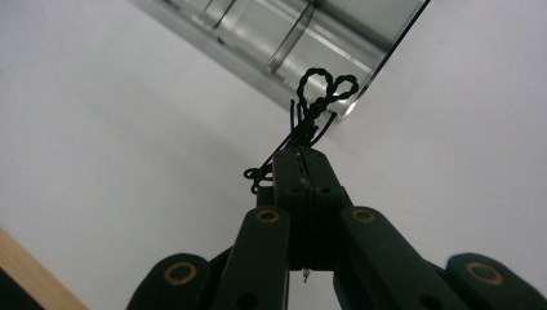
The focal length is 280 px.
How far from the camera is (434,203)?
0.198 m

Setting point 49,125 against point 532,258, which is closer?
point 532,258

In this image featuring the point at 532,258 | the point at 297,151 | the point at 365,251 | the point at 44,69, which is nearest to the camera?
the point at 365,251

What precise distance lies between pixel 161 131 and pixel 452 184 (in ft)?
0.724

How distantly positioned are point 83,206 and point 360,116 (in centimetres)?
23.5

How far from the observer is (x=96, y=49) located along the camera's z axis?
0.230 metres

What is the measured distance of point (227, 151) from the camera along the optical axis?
217mm

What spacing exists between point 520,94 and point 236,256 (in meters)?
0.231

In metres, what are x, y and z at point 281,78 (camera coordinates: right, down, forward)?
(0.007, -0.057, 0.210)

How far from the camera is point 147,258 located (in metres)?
0.228

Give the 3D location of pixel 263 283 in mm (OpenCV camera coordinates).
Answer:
(-2, 24, 52)

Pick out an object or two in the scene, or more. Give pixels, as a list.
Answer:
- twisted black tie (318, 102)

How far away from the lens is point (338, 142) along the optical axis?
0.206 meters

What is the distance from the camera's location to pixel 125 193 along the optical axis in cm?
22.9

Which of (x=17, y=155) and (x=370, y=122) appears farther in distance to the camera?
(x=17, y=155)

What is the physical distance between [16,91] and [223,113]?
0.183m

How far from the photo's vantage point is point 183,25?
0.221 m

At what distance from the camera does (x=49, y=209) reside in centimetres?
23.6
